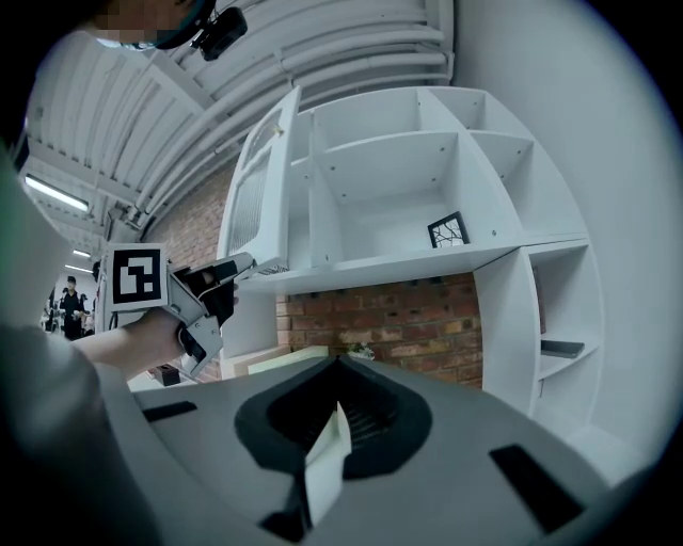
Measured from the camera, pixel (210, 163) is 1102 millimetres away.
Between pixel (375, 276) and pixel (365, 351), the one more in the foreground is pixel (375, 276).
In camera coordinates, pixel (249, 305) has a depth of 450 millimetres.
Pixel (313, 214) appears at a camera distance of 321 millimetres.
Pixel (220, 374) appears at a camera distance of 671 millimetres.
